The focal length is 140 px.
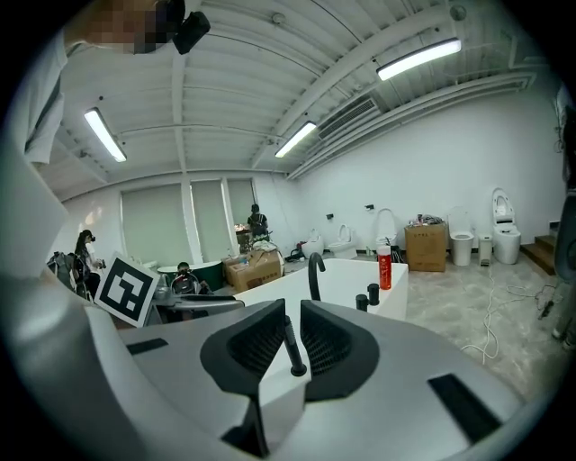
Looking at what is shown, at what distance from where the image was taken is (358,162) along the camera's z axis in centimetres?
311.9

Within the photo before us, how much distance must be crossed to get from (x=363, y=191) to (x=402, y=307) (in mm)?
3104

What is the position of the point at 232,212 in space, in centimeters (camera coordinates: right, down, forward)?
(-169.4, -53.1, 413.5)

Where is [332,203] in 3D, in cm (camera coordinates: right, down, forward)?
(143.3, -80.1, 407.6)

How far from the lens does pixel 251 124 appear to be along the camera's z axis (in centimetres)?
248.4

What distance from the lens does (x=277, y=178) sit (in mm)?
4862

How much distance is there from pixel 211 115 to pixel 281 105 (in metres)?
1.347

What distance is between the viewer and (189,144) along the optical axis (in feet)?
8.034

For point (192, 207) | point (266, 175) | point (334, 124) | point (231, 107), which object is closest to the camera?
point (231, 107)

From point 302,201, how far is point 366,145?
2.920 metres

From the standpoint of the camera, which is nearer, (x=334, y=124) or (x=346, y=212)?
(x=334, y=124)

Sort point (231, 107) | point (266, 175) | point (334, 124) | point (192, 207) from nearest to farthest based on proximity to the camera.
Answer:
1. point (231, 107)
2. point (334, 124)
3. point (192, 207)
4. point (266, 175)

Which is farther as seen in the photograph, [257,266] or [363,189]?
[363,189]

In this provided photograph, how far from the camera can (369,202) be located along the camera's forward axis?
10.207 ft

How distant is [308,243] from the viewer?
4375 mm

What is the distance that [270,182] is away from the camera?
4.701 m

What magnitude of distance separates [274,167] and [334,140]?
2.249m

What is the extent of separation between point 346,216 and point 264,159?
309.1cm

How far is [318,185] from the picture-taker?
14.558 feet

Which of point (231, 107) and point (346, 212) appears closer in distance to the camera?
point (231, 107)

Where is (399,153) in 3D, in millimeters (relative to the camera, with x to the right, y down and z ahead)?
(2474, -1654, 2259)

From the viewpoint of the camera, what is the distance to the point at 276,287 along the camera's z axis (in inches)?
41.83

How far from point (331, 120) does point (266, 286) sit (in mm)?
3579
